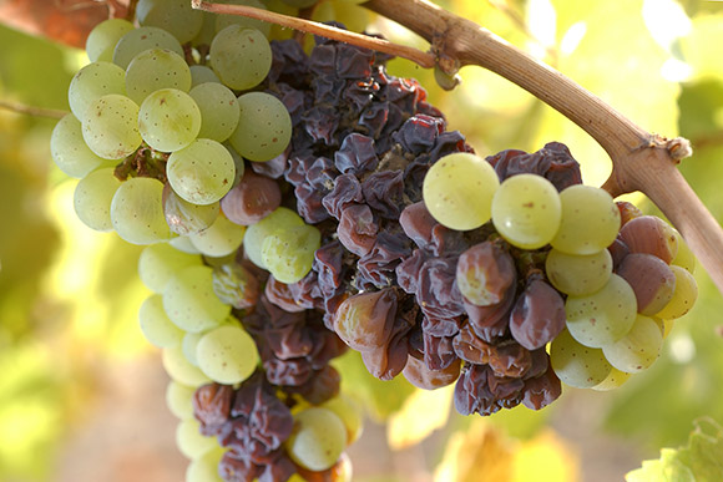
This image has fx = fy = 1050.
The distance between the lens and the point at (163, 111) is 22 centimetres.
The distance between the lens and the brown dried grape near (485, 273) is 20 centimetres.
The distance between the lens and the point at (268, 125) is 24 centimetres.
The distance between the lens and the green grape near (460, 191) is 20 centimetres.
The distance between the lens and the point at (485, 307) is 20 centimetres.
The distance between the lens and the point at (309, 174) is 24 centimetres.
